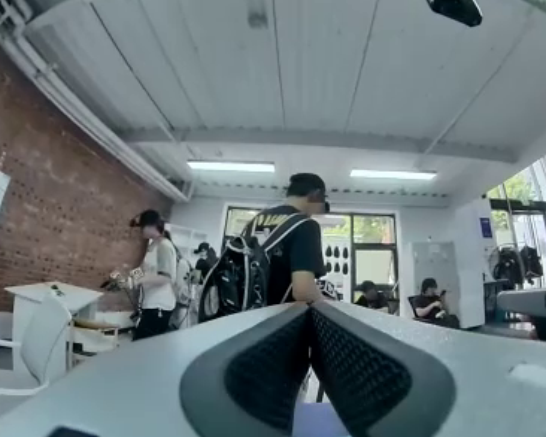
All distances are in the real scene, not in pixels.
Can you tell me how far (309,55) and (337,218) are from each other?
366.3cm

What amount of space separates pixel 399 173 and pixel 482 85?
60.38 inches

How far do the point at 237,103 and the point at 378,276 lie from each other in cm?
424.3

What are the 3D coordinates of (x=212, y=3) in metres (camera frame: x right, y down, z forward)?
(-0.547, -1.624, 1.276)

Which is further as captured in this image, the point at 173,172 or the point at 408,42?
the point at 173,172

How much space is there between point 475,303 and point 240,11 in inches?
226.80

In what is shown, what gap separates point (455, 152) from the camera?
2.38 meters

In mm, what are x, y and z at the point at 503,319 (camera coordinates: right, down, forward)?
(4328, 2226, 2901)

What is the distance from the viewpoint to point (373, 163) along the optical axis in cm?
330.4

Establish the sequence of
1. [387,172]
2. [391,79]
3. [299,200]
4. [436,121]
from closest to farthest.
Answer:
[299,200] < [391,79] < [436,121] < [387,172]

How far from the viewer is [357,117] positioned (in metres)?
2.32

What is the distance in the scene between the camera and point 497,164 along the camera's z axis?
2.51 metres

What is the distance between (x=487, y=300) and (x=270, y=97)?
5470 millimetres

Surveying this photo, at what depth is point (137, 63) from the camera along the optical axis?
1.90 meters

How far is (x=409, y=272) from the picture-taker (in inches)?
146.43

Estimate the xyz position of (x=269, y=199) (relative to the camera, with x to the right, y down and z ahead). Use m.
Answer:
(-0.085, -0.408, 4.773)

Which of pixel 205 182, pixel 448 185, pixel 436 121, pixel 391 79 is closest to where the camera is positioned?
pixel 391 79

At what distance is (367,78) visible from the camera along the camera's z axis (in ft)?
5.76

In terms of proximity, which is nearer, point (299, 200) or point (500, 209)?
point (299, 200)

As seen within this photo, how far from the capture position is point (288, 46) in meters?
1.60

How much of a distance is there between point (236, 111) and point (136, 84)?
125.6cm

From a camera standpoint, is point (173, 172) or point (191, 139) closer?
point (191, 139)

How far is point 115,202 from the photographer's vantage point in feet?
11.03
